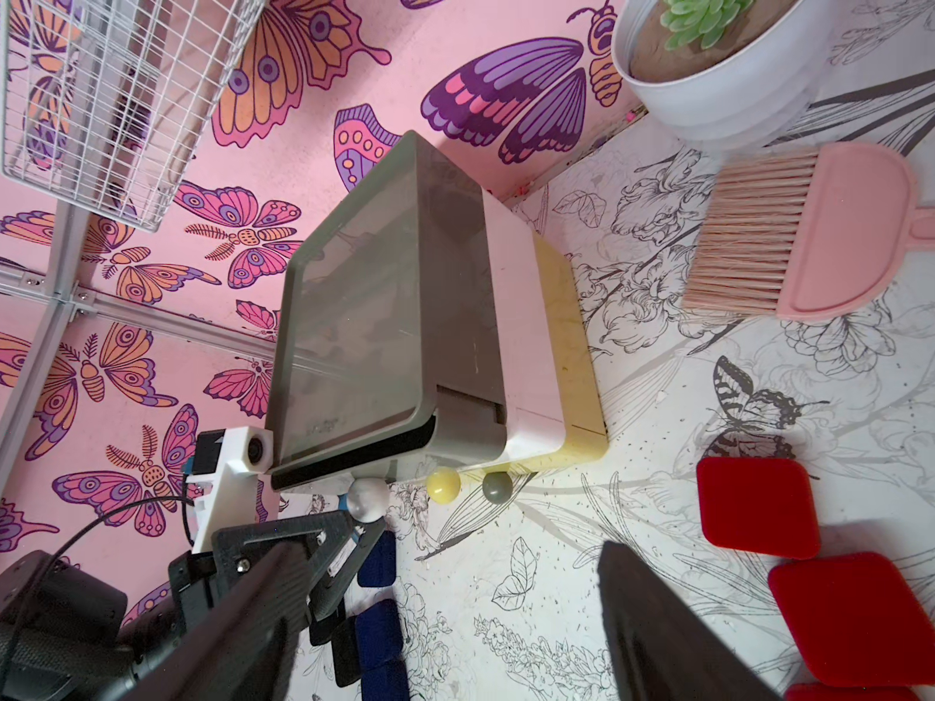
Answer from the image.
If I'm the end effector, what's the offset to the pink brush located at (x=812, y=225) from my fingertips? About 0.248 metres right, 0.035 metres up and 0.216 metres forward.
